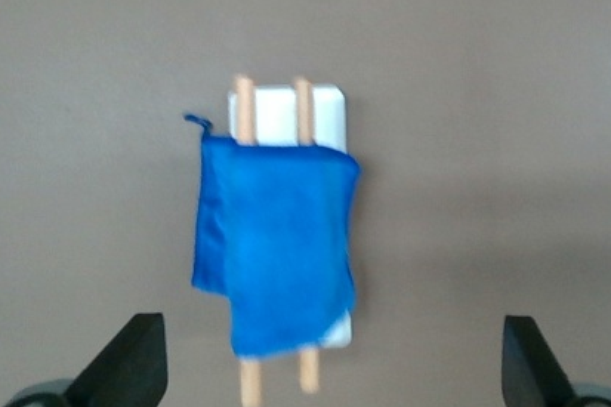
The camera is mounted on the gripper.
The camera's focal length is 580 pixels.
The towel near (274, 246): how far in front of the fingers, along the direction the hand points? ~26.1 centimetres
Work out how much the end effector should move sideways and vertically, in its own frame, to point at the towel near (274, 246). 6.1 centimetres left, then 4.5 centimetres down
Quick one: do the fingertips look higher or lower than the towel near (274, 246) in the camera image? lower
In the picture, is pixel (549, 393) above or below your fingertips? below
